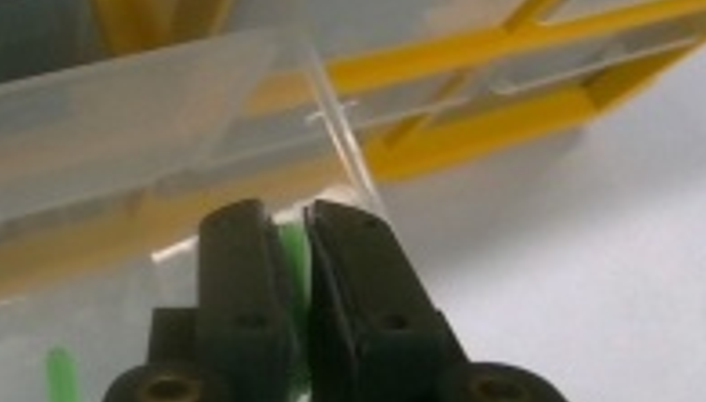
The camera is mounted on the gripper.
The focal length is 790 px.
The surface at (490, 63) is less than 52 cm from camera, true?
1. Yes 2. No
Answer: 1.
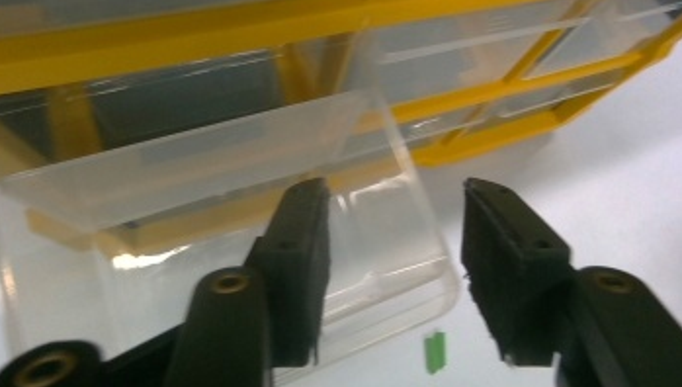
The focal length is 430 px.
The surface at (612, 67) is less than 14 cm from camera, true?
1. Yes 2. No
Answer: 2.
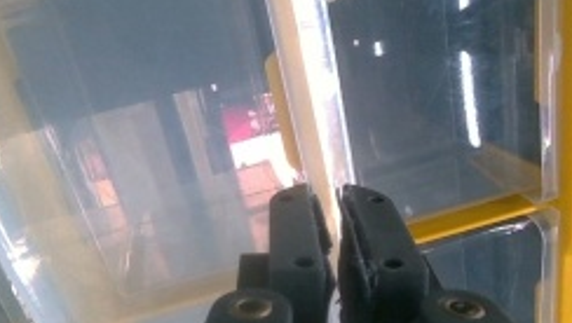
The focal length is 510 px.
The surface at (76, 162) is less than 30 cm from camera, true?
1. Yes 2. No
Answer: 1.
